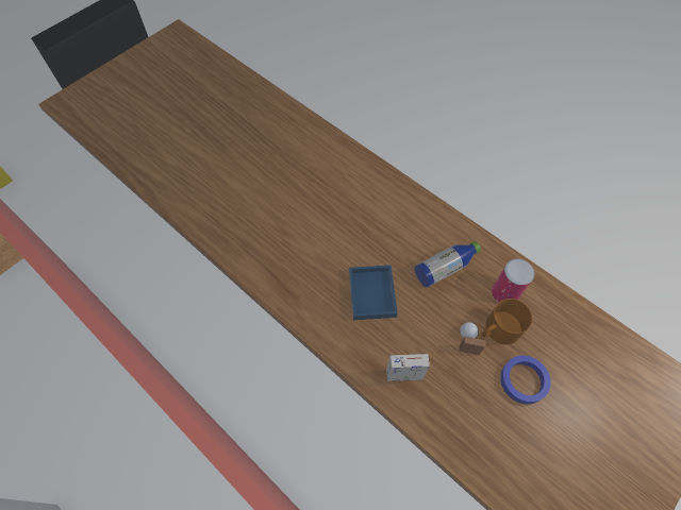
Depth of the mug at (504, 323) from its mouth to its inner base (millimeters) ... 74
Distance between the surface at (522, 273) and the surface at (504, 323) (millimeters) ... 141
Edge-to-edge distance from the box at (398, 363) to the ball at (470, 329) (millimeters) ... 122
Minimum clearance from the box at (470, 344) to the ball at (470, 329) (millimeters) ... 11
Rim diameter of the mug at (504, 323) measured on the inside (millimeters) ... 82
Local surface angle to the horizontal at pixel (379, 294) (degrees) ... 0
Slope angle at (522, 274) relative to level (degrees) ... 0
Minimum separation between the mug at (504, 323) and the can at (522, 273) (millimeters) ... 16
